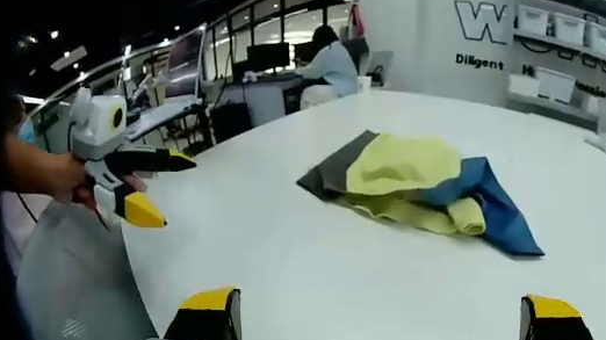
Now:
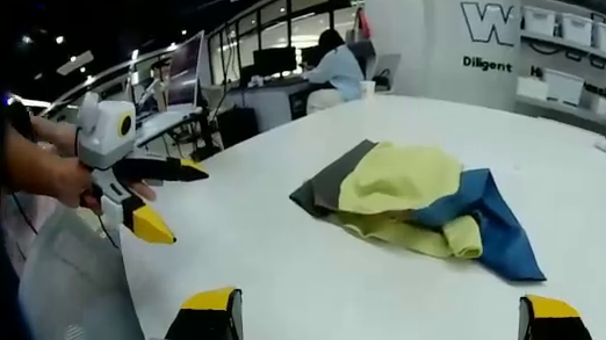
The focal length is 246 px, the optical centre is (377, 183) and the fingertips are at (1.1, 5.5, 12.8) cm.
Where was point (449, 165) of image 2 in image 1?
[451, 152]
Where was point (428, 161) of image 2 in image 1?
[430, 150]
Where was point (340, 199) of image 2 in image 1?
[347, 183]
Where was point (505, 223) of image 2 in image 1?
[503, 205]
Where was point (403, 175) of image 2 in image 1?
[407, 162]
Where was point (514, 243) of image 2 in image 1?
[513, 222]
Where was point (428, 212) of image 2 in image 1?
[433, 193]
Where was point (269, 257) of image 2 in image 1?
[279, 238]
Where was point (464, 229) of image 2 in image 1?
[467, 208]
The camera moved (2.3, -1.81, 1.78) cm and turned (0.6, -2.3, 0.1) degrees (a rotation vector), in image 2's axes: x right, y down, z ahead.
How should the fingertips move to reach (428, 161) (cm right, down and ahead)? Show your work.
Match in image 1: (430, 150)
Lens distortion: small
Corrected for the turn = (430, 150) rotated by (-0.6, 2.3, -0.1) degrees = (440, 152)
Shift in x = 440 - 428 = 12 px
Pixels from centre = 440 - 377 = 63 px
Depth = (focal length * move right - pixels from centre * move ahead) / shift = (246 * 2.3 - 63 * 1.78) / 12 = (565.8 - 112.14) / 12 = 453.66 / 12 = 37.8 cm
Right of the camera ~ 8.1 cm
Down from the camera ~ -3.3 cm
From the fingertips = (right, down, depth) - fingertips = (8.1, -3.3, 37.8) - (1.1, 5.5, 12.8) = (7.0, -8.8, 25.0) cm
Between the fingers? no
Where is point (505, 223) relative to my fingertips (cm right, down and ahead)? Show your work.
Match in image 1: (503, 205)
Lens distortion: too large to triangulate
Depth ~ 29.1 cm
Right of the camera ~ 16.9 cm
Down from the camera ~ 5.3 cm
From the fingertips = (right, down, depth) - fingertips = (16.9, 5.3, 29.1) - (1.1, 5.5, 12.8) = (15.8, -0.2, 16.3) cm
Between the fingers? no
